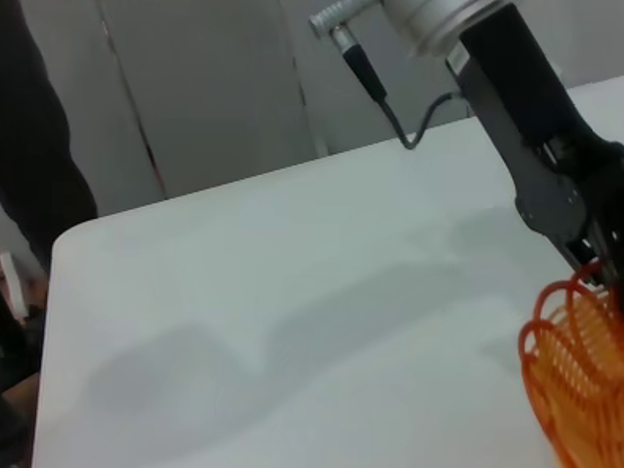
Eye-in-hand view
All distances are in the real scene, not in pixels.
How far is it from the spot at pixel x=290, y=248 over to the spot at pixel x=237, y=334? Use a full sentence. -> Going straight from the spot at pixel x=290, y=248 to the spot at pixel x=237, y=334 covers 8.3 centimetres.
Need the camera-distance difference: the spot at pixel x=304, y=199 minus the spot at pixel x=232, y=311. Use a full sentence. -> The camera's distance to the spot at pixel x=304, y=199 is greater than its distance to the spot at pixel x=232, y=311 by 9.3 centimetres.
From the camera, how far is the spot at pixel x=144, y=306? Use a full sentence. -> The camera's distance to the spot at pixel x=144, y=306 comes out to 53.9 centimetres.
